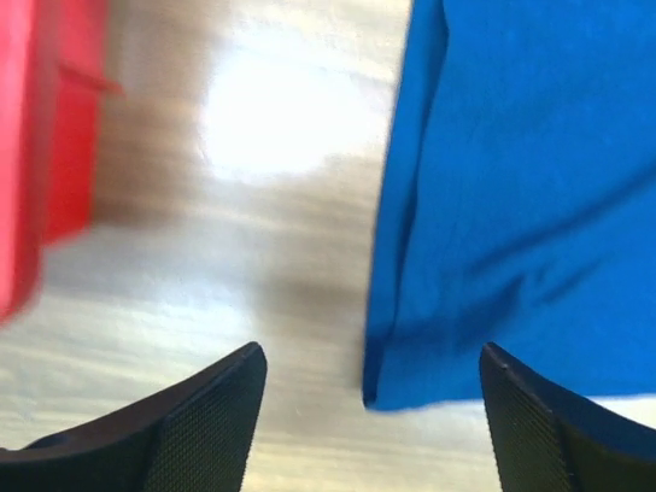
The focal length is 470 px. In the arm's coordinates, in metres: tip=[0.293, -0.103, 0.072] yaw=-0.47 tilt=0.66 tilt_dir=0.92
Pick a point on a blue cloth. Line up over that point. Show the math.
Blue cloth: at (574, 217)
Spot straight below the gripper: (355, 306)
Offset right in the picture: about 0.096 m
Offset up in the picture: about 0.038 m
Picture right, in the arm's axes = (cos(yaw), sin(yaw)) = (cos(-0.47), sin(-0.47)) = (0.892, -0.453)
Picture up, in the arm's axes = (-sin(yaw), cos(yaw)) = (0.453, 0.892)
Move = offset right * picture right + offset up * picture up = 0.096 * (0.892, -0.453) + 0.038 * (0.453, 0.892) = (0.103, -0.010) m
Target = tip + move = (0.293, -0.103) + (0.103, -0.010) = (0.396, -0.113) m
Length of the move = sqrt(0.103^2 + (-0.010)^2) = 0.103 m
Lined up already (within 0.02 m)? 0.103 >= 0.02, so no
